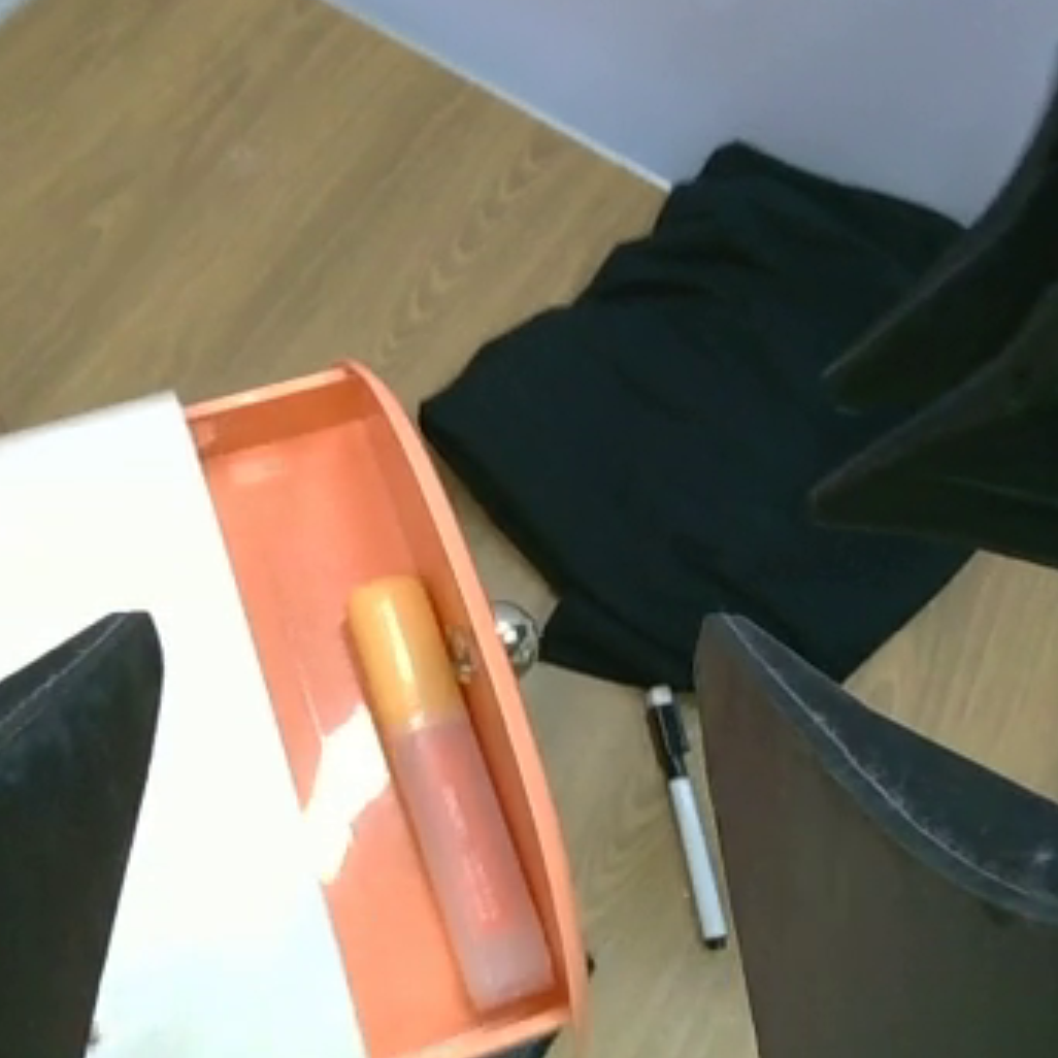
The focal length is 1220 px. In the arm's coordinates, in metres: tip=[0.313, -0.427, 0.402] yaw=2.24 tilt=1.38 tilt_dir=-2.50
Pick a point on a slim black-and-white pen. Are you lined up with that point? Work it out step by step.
Slim black-and-white pen: at (666, 725)
Where the gripper would land if lowered straight down: (358, 918)
Offset right in the picture ≈ 0.138 m
Offset up in the picture ≈ 0.113 m
Picture right, in the arm's axes = (cos(yaw), sin(yaw)) = (cos(2.24), sin(2.24)) = (-0.620, 0.784)
Picture up, in the arm's axes = (-sin(yaw), cos(yaw)) = (-0.784, -0.620)
Move = offset right × picture right + offset up × picture up = 0.138 × (-0.620, 0.784) + 0.113 × (-0.784, -0.620) = (-0.174, 0.038) m
New position = tip + move = (0.313, -0.427) + (-0.174, 0.038) = (0.139, -0.389) m
Distance to move = √((-0.174)² + 0.038²) = 0.178 m
Lined up (within 0.02 m)? 0.178 ≥ 0.02, so no
